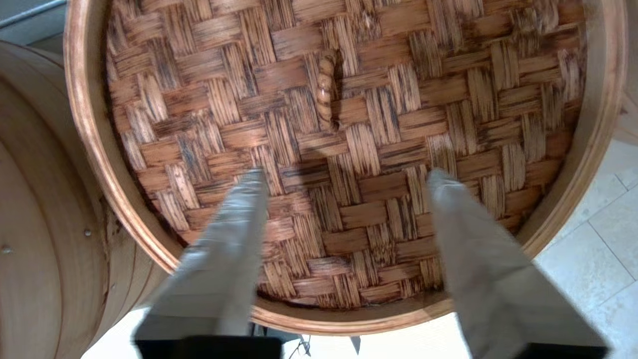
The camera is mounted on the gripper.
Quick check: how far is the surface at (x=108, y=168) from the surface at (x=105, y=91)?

About 0.044 m, straight-line.

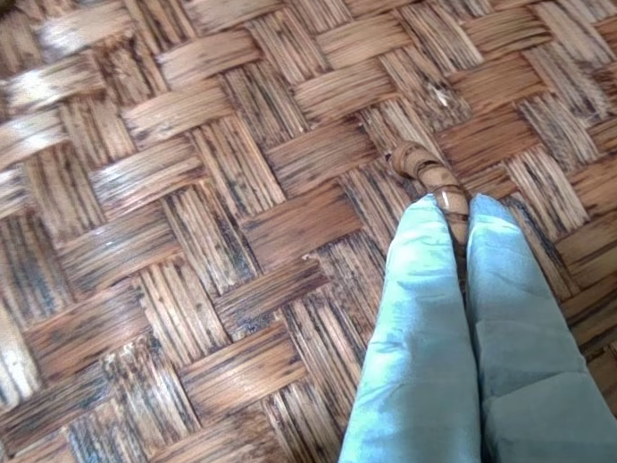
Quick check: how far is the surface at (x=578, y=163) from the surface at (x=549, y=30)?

About 0.044 m, straight-line.

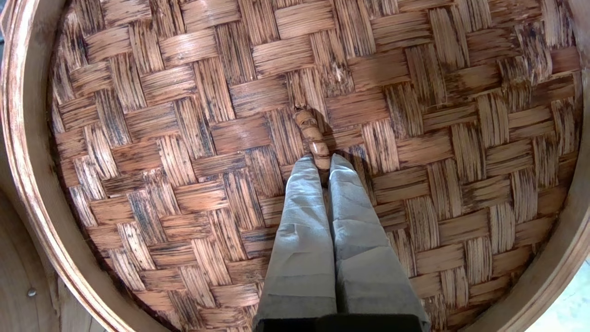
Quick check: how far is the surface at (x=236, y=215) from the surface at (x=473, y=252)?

About 0.122 m, straight-line.

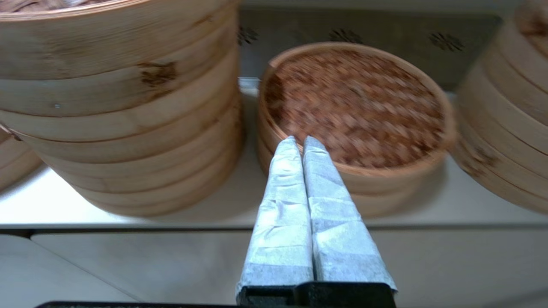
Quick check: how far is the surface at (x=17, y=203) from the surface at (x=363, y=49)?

About 0.580 m, straight-line.

